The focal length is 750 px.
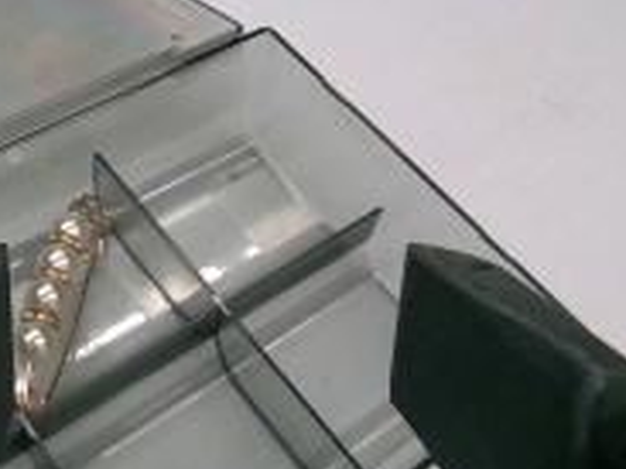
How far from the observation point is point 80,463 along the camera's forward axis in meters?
0.180

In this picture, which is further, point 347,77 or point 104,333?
point 347,77

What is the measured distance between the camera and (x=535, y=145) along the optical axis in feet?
0.958

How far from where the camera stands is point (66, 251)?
0.197 m

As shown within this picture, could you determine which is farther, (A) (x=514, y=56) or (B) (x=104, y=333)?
(A) (x=514, y=56)

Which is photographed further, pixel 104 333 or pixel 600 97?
pixel 600 97

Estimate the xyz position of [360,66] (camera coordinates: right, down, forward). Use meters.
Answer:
(0.016, -0.062, 0.293)

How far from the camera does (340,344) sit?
8.69 inches

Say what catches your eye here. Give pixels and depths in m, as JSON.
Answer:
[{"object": "long divider", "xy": [186, 309], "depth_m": 0.205}, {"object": "pearl clip", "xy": [53, 309], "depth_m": 0.181}]

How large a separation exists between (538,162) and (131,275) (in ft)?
0.506

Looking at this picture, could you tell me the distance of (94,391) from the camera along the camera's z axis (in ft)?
0.607

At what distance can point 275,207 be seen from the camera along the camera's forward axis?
0.244 metres

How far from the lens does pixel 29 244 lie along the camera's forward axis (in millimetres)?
212

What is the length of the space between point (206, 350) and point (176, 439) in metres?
0.027

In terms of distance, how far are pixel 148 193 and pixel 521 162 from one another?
0.135m

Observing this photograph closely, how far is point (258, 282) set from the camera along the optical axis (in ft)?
0.670

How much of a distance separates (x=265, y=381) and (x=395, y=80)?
145 mm

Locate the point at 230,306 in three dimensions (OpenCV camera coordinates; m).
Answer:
(-0.023, 0.020, 0.204)
